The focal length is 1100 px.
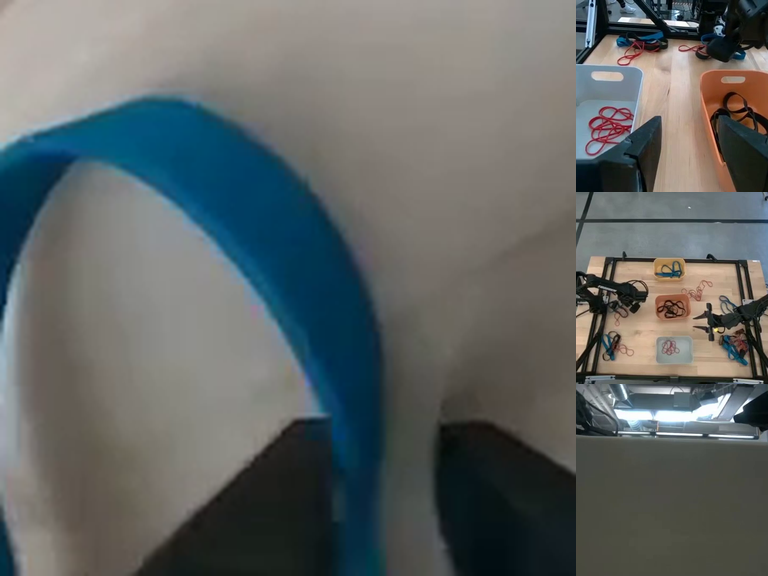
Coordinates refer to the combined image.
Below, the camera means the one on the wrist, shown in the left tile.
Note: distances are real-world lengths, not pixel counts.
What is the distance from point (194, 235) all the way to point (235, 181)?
0.038 ft

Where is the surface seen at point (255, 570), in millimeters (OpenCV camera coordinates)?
(-2, 19, 75)

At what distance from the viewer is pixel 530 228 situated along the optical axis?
9.5 cm

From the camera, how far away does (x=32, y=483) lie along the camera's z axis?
0.413ft

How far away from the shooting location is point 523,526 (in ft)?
0.270

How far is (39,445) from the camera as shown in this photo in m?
0.123

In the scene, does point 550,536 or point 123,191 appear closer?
point 550,536

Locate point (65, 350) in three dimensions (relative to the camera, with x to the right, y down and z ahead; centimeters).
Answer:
(-2.4, 0.7, 11.6)

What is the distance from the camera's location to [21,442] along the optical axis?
124 mm

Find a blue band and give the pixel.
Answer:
[187, 381]

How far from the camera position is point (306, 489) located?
8.7cm

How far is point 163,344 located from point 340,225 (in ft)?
0.077

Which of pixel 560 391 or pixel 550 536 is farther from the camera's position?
pixel 560 391

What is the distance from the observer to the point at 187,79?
0.330 feet

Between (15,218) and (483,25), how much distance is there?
0.160ft

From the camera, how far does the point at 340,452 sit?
98 mm
